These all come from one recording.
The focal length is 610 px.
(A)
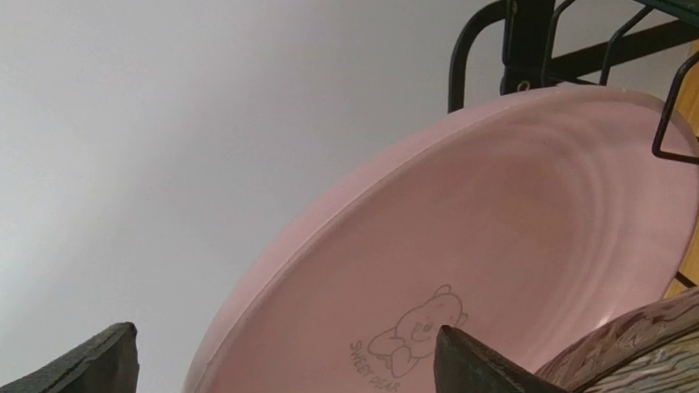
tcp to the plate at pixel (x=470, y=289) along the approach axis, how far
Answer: Around 4.8 cm forward.
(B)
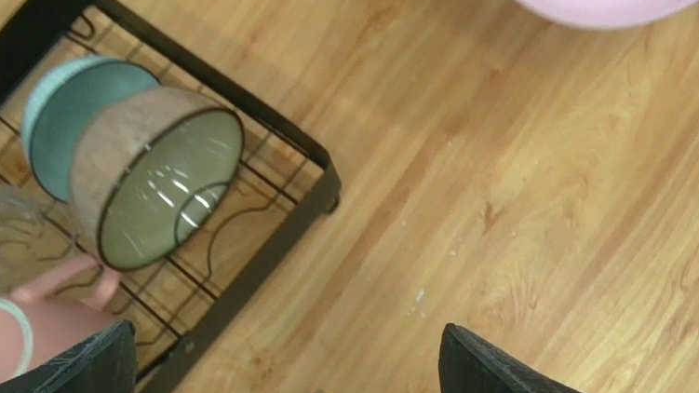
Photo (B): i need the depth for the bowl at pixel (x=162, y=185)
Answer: It's about 42.0 cm away.
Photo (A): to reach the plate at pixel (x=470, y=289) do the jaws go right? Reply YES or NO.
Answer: YES
